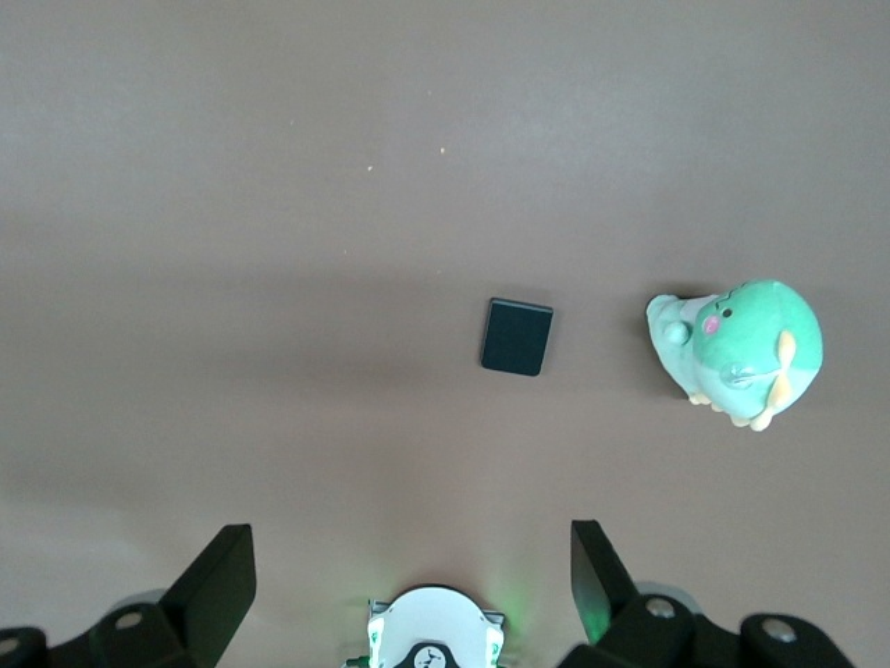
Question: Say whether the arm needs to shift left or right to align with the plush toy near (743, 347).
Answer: right

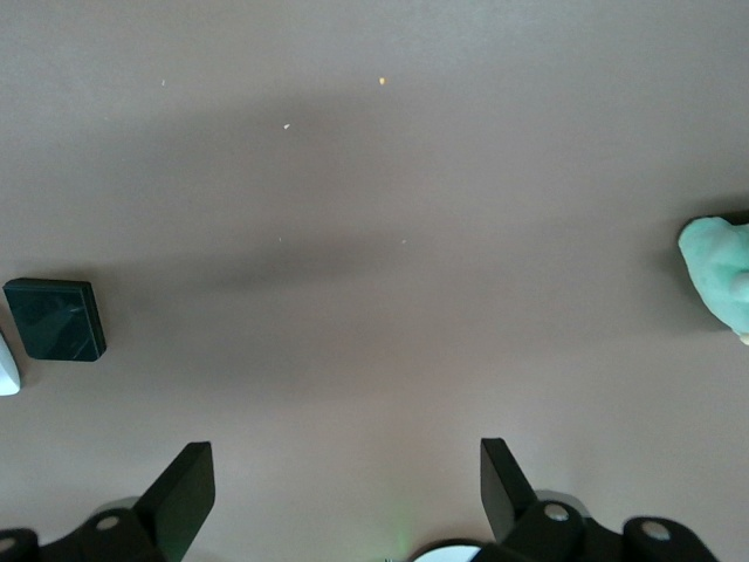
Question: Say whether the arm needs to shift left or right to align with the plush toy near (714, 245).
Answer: right

